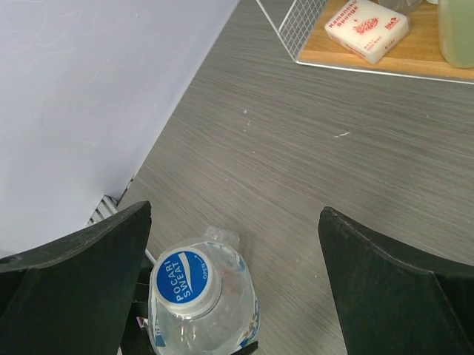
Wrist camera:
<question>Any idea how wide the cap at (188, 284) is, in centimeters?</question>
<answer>2.9cm</answer>
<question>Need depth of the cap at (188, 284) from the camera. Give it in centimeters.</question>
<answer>13.3cm</answer>
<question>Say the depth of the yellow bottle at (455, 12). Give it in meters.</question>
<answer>0.305m</answer>
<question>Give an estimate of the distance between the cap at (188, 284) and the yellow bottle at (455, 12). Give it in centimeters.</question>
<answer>37.9cm</answer>
